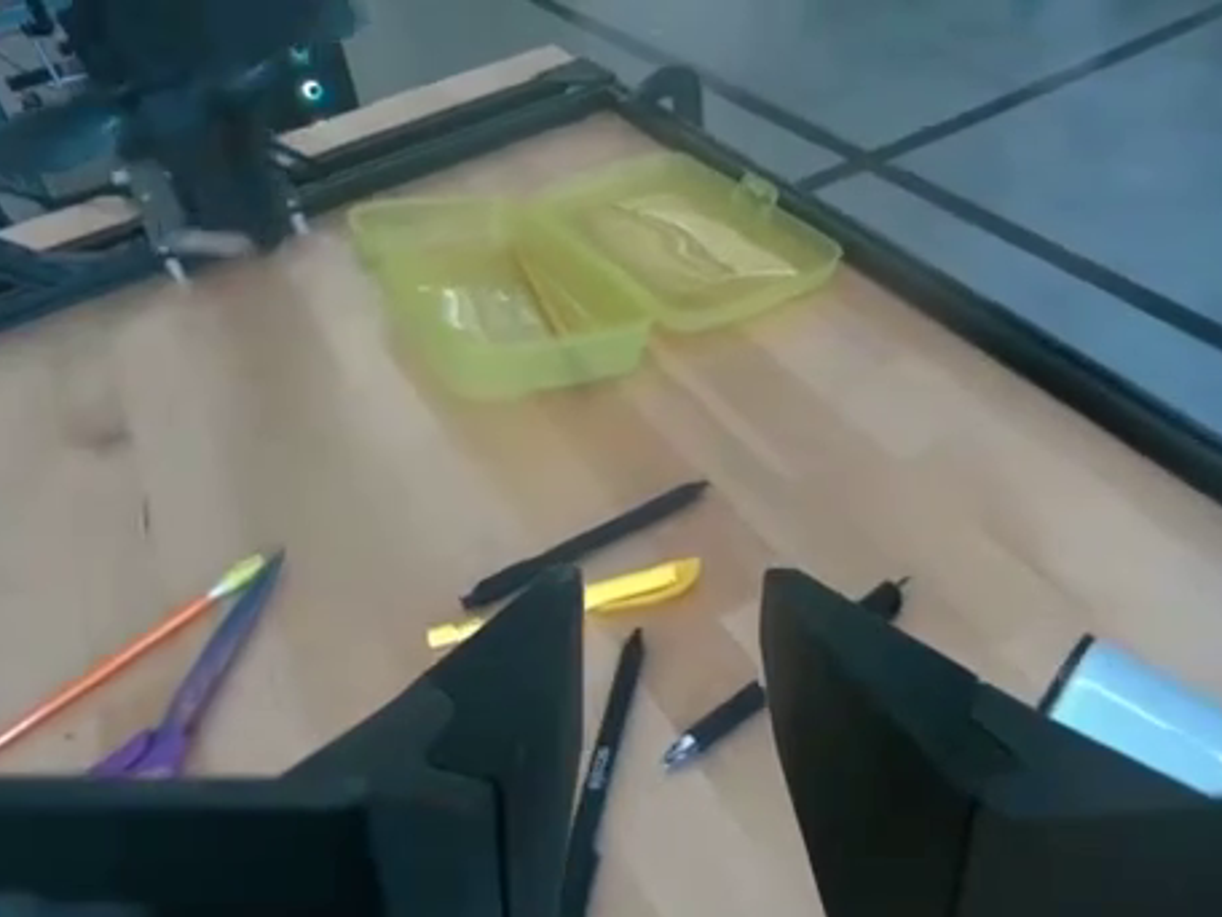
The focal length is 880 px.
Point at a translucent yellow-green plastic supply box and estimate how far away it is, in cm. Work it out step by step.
Location: (523, 320)
Opposite edges: (387, 298), (641, 298)
Size in the image = 641 - 387 = 254 px
Physical size ≈ 16.4 cm
Distance from the camera = focal length * physical size / size in the image = 880 * 16.4 / 254 = 56.8 cm
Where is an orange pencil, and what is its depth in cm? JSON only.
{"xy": [245, 572], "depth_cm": 46.9}
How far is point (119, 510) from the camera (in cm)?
52.4
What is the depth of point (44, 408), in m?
0.607
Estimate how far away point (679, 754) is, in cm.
37.1
